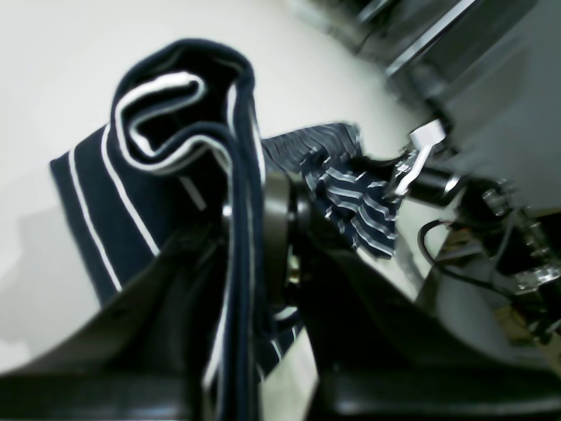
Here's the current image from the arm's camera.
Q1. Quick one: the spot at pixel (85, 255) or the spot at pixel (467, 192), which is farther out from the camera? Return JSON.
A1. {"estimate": "spot at pixel (467, 192)"}

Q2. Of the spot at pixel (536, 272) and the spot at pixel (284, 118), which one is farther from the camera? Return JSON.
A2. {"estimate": "spot at pixel (284, 118)"}

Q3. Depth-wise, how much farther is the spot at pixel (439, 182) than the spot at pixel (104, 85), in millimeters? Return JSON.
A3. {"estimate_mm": 178}

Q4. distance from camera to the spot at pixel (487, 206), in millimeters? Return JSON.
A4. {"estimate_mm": 454}

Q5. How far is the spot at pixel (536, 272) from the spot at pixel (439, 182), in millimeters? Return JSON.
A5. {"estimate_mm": 166}

